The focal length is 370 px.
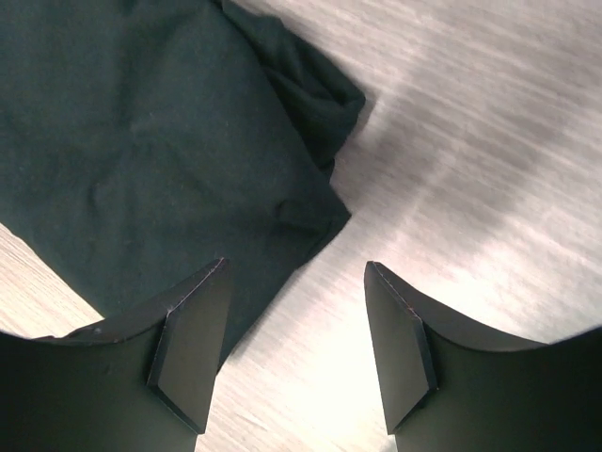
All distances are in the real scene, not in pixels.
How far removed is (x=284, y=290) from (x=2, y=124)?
21.7 cm

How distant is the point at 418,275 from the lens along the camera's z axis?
194 mm

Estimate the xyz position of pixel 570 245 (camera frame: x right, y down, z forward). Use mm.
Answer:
(119, 9, 162)

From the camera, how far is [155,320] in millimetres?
84

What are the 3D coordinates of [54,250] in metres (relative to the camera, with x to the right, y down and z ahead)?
(-0.162, 0.016, 0.237)

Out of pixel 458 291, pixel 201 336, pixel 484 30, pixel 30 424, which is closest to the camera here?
pixel 30 424

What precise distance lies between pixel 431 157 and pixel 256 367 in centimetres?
18.5

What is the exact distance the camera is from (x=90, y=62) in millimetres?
200

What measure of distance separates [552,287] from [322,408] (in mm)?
161

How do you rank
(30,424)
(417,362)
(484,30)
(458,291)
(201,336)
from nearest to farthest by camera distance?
(30,424) < (417,362) < (201,336) < (484,30) < (458,291)

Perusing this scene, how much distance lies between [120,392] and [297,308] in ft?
0.57

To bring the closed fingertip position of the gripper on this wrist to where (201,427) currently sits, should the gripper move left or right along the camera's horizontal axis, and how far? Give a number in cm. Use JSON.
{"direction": "left", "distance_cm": 2.8}

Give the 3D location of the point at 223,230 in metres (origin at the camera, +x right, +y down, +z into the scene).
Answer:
(-0.041, 0.002, 0.190)

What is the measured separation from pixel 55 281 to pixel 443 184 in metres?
0.33

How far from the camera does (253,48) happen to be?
166mm

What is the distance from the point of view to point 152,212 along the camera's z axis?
8.09 inches

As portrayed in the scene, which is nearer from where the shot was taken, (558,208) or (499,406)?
(499,406)

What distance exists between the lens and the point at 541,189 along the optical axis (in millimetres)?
160

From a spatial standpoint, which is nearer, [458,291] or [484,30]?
[484,30]

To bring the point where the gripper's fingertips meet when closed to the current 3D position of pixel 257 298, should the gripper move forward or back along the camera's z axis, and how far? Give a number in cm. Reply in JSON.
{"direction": "forward", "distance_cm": 4.4}

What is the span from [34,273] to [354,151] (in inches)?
12.56

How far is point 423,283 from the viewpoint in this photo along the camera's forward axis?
0.636ft

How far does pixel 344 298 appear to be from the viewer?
0.22m

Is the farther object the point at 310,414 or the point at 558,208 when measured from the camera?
the point at 310,414

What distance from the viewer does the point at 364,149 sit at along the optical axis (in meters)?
0.18

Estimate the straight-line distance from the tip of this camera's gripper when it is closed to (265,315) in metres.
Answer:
0.10

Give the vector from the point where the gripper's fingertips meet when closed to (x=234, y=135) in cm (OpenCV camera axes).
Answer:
(-2.6, -5.7, 0.9)
